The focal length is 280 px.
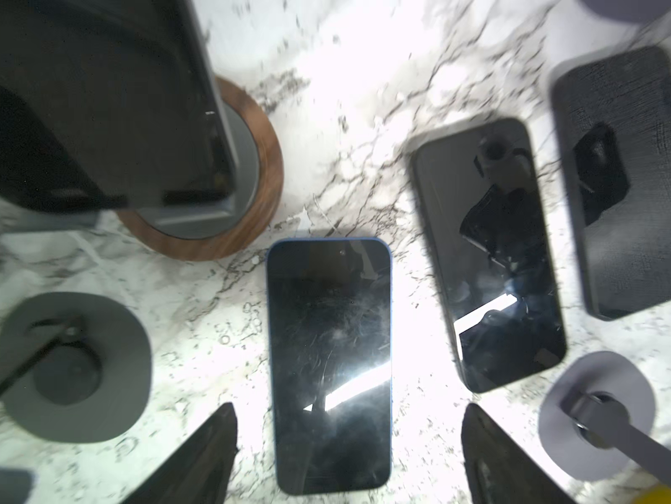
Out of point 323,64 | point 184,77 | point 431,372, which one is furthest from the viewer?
point 431,372

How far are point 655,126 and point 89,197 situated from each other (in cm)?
27.7

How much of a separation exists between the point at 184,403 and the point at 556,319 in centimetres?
22.5

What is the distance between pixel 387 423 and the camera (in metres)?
0.170

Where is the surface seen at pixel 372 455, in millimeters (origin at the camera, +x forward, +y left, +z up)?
(170, -23, -116)

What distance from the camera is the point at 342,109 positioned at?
0.509ft

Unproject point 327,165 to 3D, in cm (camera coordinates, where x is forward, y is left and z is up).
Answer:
(15.7, 0.4, 4.5)

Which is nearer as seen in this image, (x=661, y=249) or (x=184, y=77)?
(x=184, y=77)

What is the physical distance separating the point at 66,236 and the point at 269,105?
12.4 cm

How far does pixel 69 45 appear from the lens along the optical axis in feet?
0.210

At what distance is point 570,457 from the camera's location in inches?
7.16

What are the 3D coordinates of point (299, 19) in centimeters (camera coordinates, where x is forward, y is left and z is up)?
(15.0, 1.9, 11.3)

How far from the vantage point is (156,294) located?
0.517 ft

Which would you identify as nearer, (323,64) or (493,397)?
(323,64)

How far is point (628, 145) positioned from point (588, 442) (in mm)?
177

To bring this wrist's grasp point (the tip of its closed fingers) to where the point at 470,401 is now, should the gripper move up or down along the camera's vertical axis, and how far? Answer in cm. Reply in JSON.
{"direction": "down", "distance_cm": 3.7}

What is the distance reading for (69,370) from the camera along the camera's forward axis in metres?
0.154

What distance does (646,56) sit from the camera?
0.506ft

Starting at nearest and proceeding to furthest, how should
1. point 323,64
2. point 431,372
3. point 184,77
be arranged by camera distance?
point 184,77
point 323,64
point 431,372

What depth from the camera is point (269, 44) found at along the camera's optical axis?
0.150 meters

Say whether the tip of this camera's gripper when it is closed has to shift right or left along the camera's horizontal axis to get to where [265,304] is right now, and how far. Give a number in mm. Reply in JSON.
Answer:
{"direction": "left", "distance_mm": 43}

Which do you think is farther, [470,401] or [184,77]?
[470,401]

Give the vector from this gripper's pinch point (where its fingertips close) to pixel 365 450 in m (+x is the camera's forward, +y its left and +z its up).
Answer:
(0.075, -0.015, -0.061)

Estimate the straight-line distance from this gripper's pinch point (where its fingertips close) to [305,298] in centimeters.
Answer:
7.3

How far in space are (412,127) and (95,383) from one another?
21.9 cm

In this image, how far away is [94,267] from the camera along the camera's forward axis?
0.154 metres
